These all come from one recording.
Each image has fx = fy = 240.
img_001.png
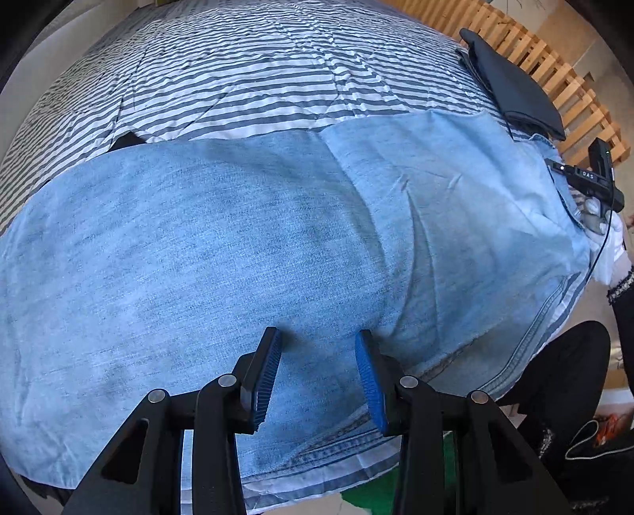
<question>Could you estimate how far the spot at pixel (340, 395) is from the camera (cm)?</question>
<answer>13.8cm</answer>
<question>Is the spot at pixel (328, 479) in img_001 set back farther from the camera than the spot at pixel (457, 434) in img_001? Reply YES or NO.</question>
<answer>YES</answer>
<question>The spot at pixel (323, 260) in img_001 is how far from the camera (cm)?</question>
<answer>14.6cm</answer>
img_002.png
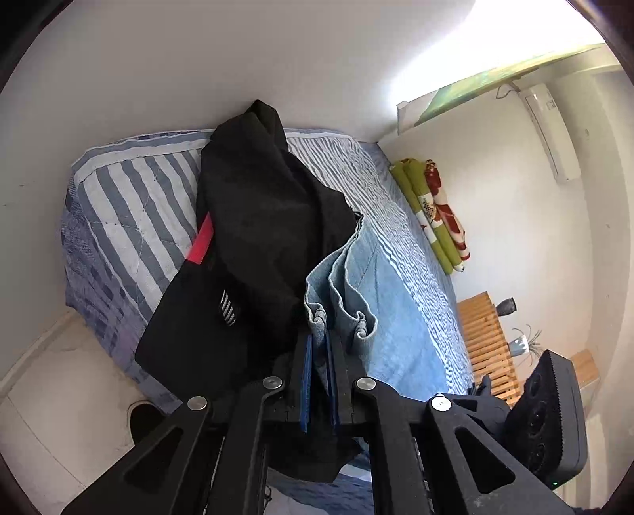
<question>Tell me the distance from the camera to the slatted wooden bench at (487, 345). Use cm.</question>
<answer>149.6cm</answer>
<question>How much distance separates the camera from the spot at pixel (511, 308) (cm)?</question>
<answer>172.8cm</answer>
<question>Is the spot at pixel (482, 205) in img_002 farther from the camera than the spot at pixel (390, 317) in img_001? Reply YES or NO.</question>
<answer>YES</answer>
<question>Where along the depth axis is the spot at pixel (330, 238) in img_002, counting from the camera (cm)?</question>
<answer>18.2cm</answer>
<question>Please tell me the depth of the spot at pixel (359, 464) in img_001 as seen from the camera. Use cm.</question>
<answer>13.3cm</answer>
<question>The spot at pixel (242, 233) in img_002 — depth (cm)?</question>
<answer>15.3cm</answer>
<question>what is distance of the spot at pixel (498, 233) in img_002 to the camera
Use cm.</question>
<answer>181.0cm</answer>
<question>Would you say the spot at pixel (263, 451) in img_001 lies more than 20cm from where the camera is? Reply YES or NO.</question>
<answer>NO</answer>
